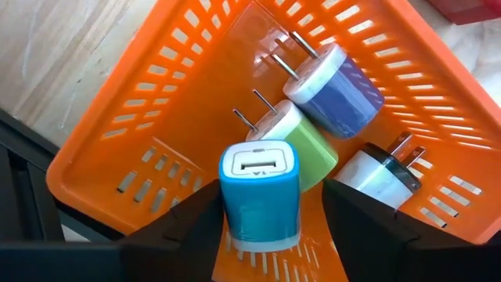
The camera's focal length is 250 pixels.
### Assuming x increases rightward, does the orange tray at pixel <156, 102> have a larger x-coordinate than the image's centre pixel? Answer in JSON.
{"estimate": "no"}

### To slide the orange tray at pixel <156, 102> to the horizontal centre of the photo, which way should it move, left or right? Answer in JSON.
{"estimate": "right"}

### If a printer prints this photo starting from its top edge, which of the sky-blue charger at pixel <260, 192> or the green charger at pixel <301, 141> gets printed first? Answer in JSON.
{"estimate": "the green charger"}

